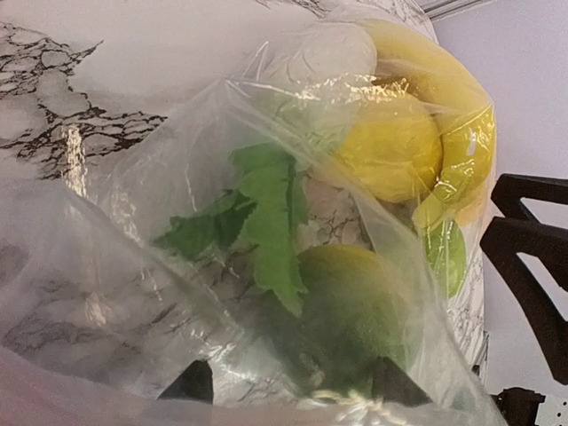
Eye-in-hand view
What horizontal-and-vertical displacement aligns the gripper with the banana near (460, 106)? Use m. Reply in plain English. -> Translate 0.092 m right and 0.086 m up.
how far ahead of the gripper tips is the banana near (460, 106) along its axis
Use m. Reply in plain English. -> Approx. 0.088 m.
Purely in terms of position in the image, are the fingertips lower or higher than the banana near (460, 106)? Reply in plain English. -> In the image, the fingertips appear lower than the banana near (460, 106).
